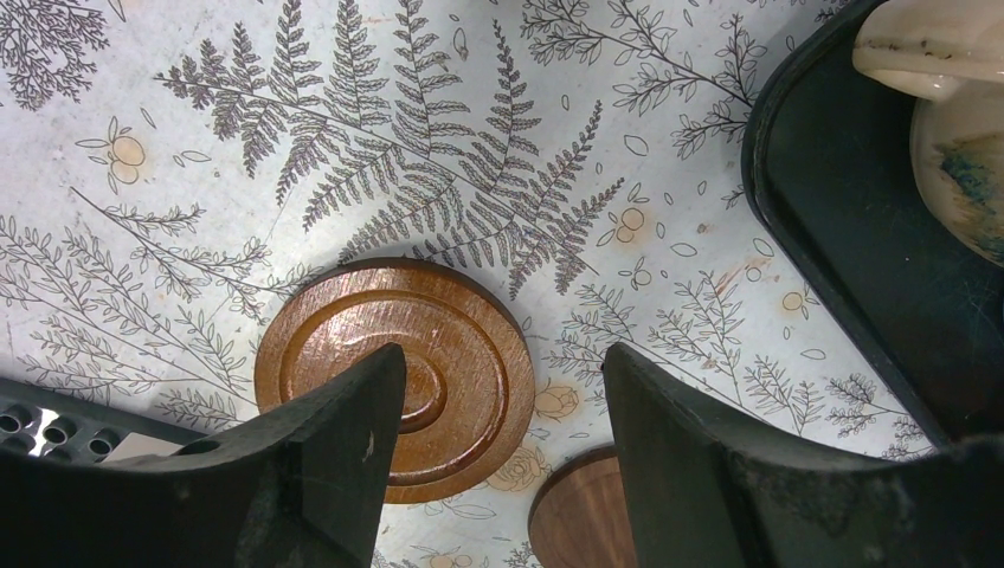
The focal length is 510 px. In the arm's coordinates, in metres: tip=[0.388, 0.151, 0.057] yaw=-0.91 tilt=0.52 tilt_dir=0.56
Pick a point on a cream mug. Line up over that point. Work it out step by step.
Cream mug: pixel (928, 44)
Where the gripper would land: (498, 290)
Error right in the picture ≈ 0.100 m
Error up in the picture ≈ 0.081 m
Picture right, in the arm's axes = (cos(yaw), sin(yaw)) = (cos(-0.91), sin(-0.91)) = (0.614, -0.790)
Picture up, in the arm's axes = (-sin(yaw), cos(yaw)) = (0.790, 0.614)
Move = error right · picture right + error up · picture up = 0.100 · (0.614, -0.790) + 0.081 · (0.790, 0.614) = (0.125, -0.029) m
Goal = tip + move = (0.388, 0.151) + (0.125, -0.029) = (0.513, 0.122) m
Length of the move = √(0.125² + (-0.029)²) = 0.128 m
Lined up to begin with (within 0.02 m)? 0.128 ≥ 0.02, so no
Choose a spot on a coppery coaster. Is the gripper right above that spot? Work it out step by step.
Coppery coaster: pixel (399, 301)
Where the gripper would land: (498, 290)
Error right in the picture ≈ -0.037 m
Error up in the picture ≈ 0.000 m
Picture right, in the arm's axes = (cos(yaw), sin(yaw)) = (cos(-0.91), sin(-0.91)) = (0.614, -0.790)
Picture up, in the arm's axes = (-sin(yaw), cos(yaw)) = (0.790, 0.614)
Move = error right · picture right + error up · picture up = -0.037 · (0.614, -0.790) + 0.000 · (0.790, 0.614) = (-0.023, 0.029) m
Goal = tip + move = (0.388, 0.151) + (-0.023, 0.029) = (0.365, 0.180) m
Length of the move = √((-0.023)² + 0.029²) = 0.037 m
Lined up (within 0.02 m)? 0.037 ≥ 0.02, so no
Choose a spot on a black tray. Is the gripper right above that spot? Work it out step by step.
Black tray: pixel (911, 292)
Where the gripper would land: (498, 290)
Error right in the picture ≈ 0.170 m
Error up in the picture ≈ -0.007 m
Picture right, in the arm's axes = (cos(yaw), sin(yaw)) = (cos(-0.91), sin(-0.91)) = (0.614, -0.790)
Picture up, in the arm's axes = (-sin(yaw), cos(yaw)) = (0.790, 0.614)
Move = error right · picture right + error up · picture up = 0.170 · (0.614, -0.790) + (-0.007) · (0.790, 0.614) = (0.099, -0.139) m
Goal = tip + move = (0.388, 0.151) + (0.099, -0.139) = (0.487, 0.012) m
Length of the move = √(0.099² + (-0.139)²) = 0.171 m
Lined up (within 0.02 m)? 0.171 ≥ 0.02, so no
